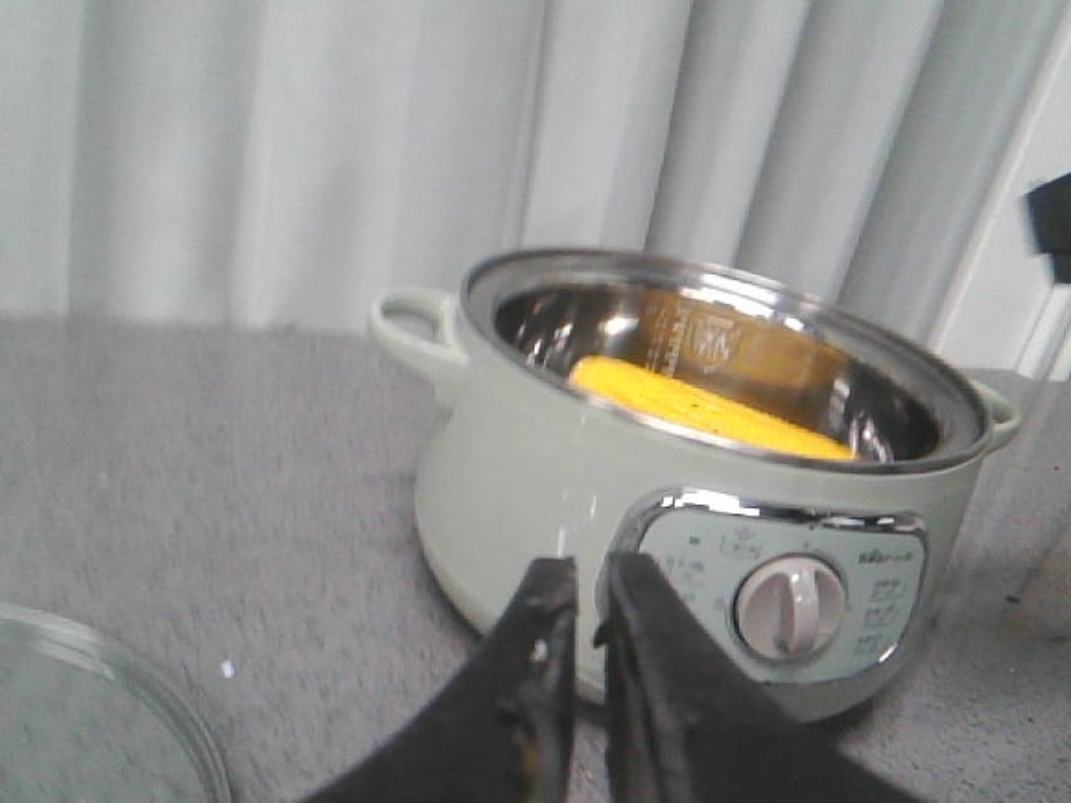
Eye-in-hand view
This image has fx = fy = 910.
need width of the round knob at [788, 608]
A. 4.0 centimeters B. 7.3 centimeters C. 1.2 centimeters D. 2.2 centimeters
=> A
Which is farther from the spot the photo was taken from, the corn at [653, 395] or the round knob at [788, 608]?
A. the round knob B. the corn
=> B
